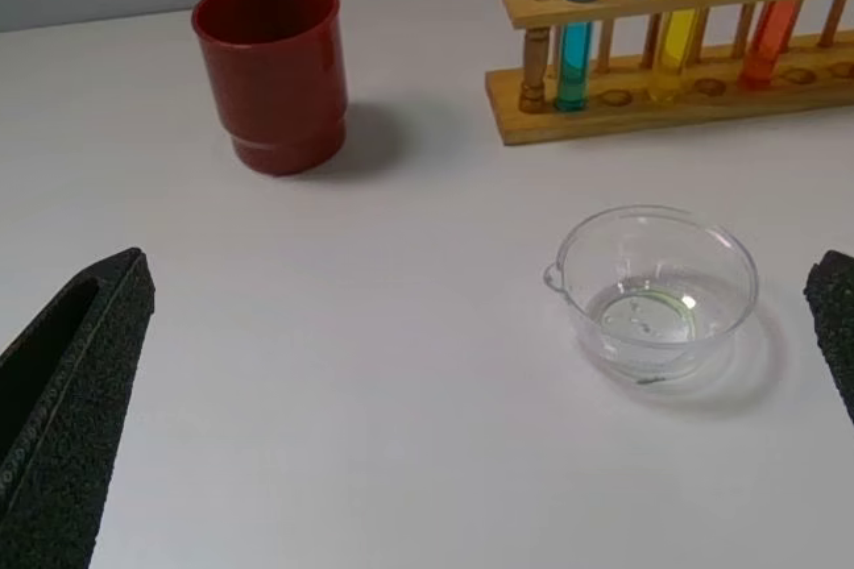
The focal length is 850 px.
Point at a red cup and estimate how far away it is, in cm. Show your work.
Position in the image: (265, 21)
Edges: (209, 80), (343, 68)
Span in the image = √((343 - 209)² + (80 - 68)²) = 135 px
True span ≈ 7.4 cm
Depth = focal length · true span / span in the image = 850 · 7.4 / 135 = 46.6 cm
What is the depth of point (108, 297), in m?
0.11
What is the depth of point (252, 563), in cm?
34.3
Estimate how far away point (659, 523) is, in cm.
34.4
